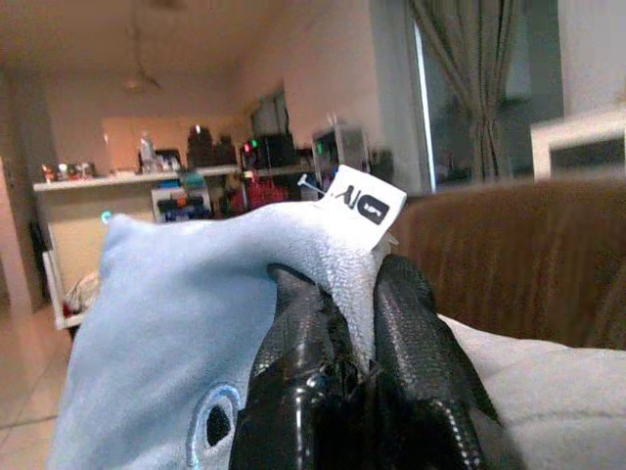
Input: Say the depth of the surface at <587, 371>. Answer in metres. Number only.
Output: 0.075
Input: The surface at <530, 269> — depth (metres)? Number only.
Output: 0.587
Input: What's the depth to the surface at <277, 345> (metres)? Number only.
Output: 0.071
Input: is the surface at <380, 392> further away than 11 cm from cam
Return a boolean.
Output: False
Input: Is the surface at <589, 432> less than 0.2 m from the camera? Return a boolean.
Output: True
